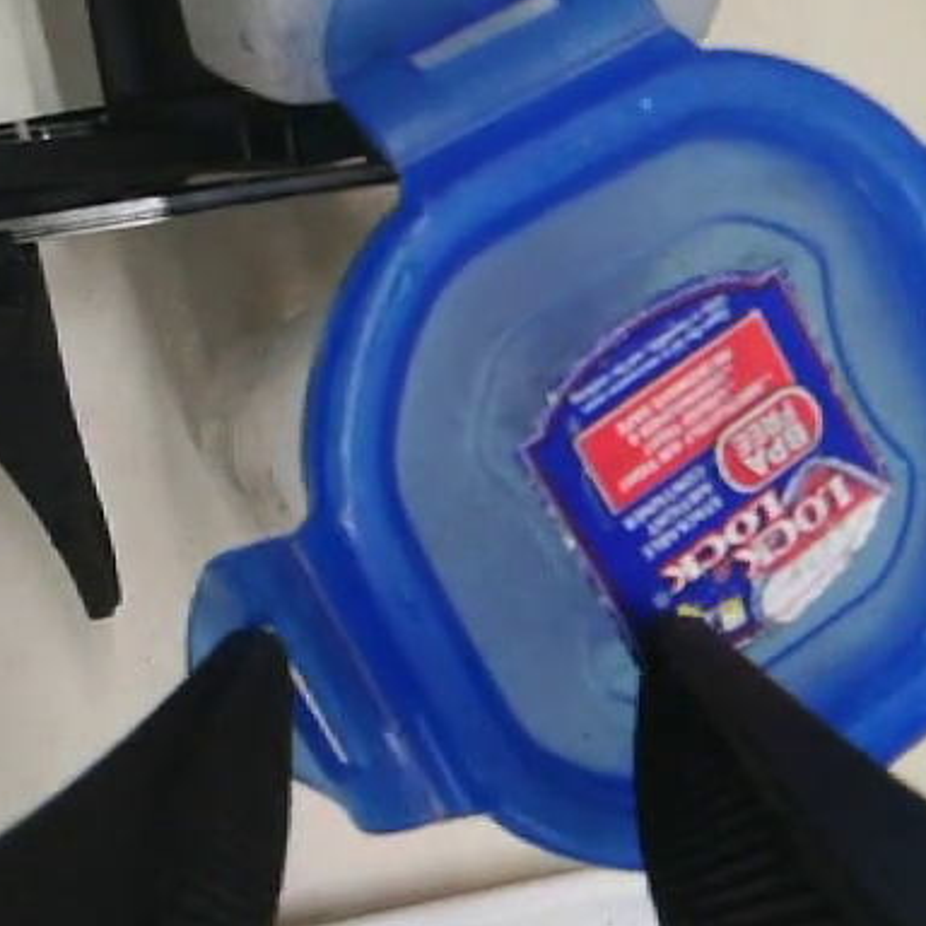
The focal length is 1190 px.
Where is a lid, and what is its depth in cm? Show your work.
Location: (683, 343)
Opposite edges: (550, 844), (733, 52)
Apparent size = √((733 - 550)² + (844 - 52)²) = 813 px
True size ≈ 8.7 cm
Depth = focal length × true size / apparent size = 1190 × 8.7 / 813 = 12.7 cm
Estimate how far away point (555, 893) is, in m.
0.31
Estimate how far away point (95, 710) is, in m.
0.28
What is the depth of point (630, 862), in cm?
12.3
